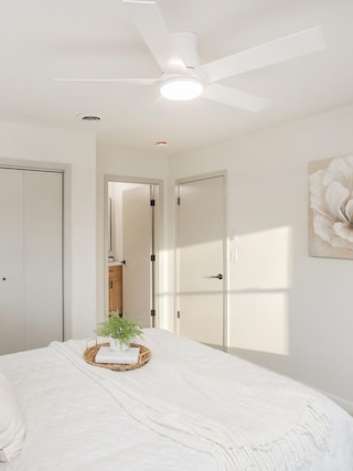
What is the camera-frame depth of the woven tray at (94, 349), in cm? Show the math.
Edge pixels: (83, 358), (151, 357)
True size across the view ≈ 39.5 cm
Apparent size = √((151 − 83)² + (358 − 357)²) = 68 px
Focal length ≈ 370 px
Depth = focal length × true size ÷ apparent size = 370 × 39.5 ÷ 68 = 214.9 cm
